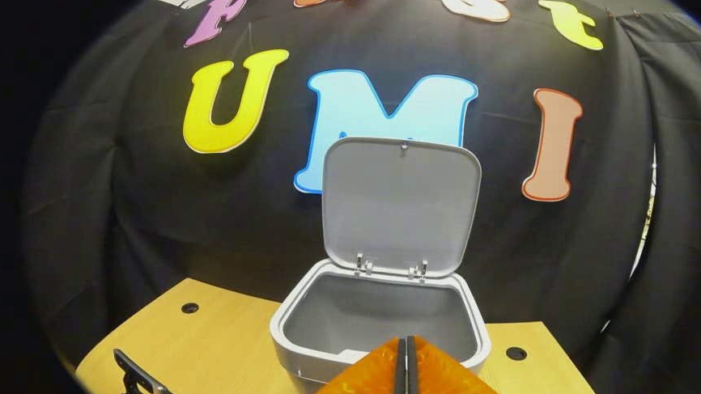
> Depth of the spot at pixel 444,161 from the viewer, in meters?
Maybe 0.273 m.
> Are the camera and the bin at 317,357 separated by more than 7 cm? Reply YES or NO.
YES
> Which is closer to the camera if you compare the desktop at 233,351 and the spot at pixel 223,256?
Should be the desktop at 233,351.
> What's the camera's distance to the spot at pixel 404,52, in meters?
0.470 m, roughly.
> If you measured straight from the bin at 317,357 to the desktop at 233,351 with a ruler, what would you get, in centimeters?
Just about 40.9 cm.
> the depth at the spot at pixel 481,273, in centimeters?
Looks like 50.5 cm.
